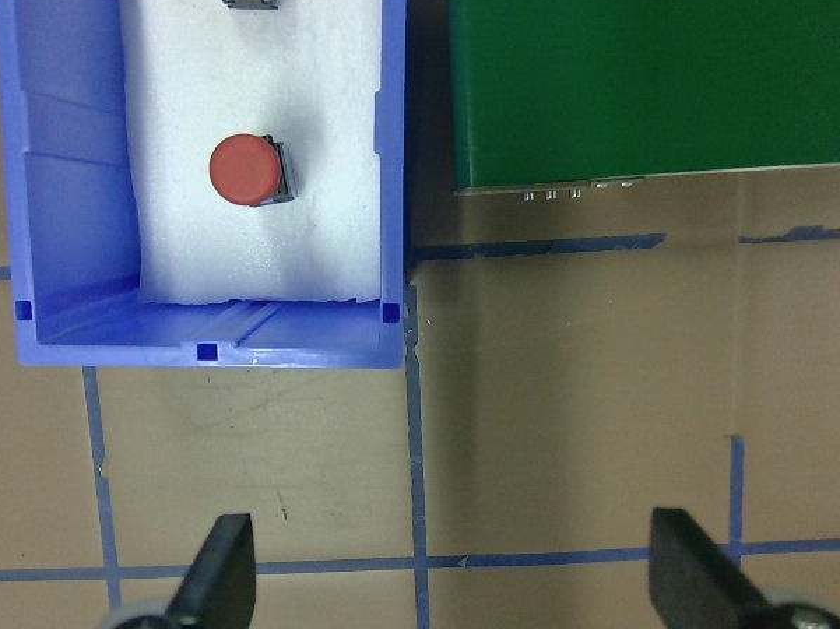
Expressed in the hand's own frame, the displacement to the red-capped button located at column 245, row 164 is 3.8 inches left, 4.3 inches up and 8.3 inches forward.
